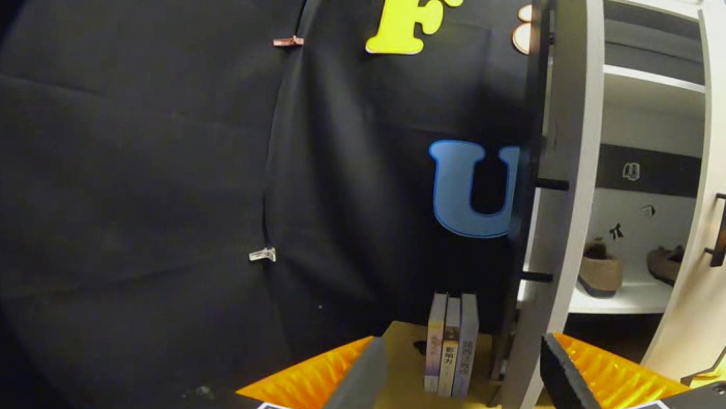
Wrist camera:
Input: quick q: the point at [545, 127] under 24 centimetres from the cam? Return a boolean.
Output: False
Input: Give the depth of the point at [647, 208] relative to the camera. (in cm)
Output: That's 57.6 centimetres.
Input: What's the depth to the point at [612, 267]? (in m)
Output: Maybe 0.463 metres.
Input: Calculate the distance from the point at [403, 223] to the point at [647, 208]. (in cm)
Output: They're about 69.4 centimetres apart.
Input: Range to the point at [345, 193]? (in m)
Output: I'd say 1.010 metres.
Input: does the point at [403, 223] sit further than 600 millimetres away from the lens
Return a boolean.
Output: True
